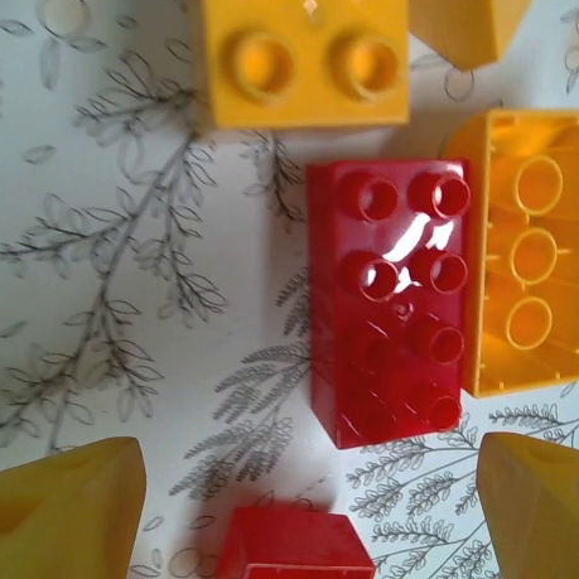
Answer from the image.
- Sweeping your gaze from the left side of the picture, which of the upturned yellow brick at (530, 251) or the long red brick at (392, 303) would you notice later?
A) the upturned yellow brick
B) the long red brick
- A
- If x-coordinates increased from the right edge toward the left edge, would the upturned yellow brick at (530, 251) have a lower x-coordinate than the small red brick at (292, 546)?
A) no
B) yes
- B
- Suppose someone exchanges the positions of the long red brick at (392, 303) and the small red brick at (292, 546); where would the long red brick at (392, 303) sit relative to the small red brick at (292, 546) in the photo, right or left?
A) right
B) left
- B
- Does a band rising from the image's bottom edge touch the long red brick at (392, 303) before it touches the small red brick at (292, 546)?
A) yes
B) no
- B
